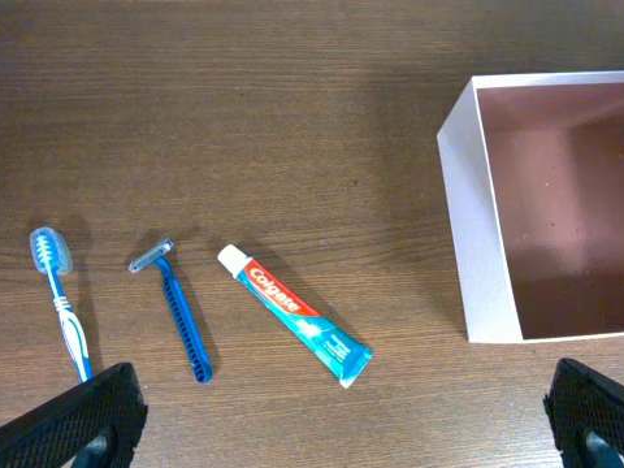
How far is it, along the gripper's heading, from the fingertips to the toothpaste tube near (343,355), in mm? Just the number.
184
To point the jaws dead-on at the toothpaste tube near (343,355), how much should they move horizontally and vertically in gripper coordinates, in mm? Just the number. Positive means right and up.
-4, -157
